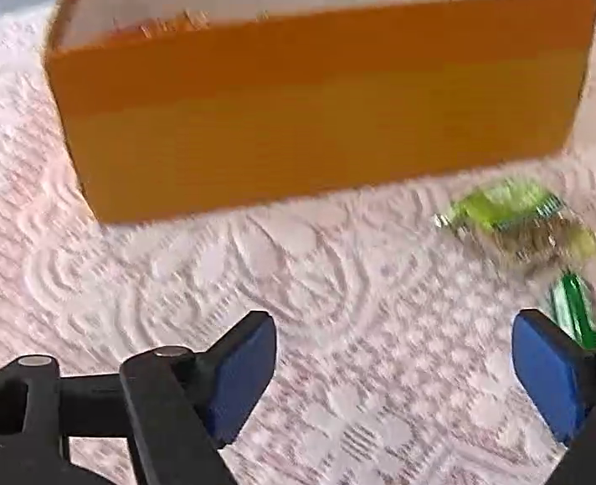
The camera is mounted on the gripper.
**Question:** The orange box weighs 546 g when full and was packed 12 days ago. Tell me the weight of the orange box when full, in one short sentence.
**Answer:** The orange box weighs 546 g when full.

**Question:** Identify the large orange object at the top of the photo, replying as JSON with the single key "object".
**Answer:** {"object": "open box"}

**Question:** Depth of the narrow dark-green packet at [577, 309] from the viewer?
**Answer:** 0.27m

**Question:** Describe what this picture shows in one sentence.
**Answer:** A black gripper with blue pads reaches over a pale pink, floral-patterned cloth, where two small green wrapped items lie near an open orange box.

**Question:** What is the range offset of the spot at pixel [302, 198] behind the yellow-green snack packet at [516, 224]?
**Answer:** 0.07m

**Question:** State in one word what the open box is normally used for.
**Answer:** Storage

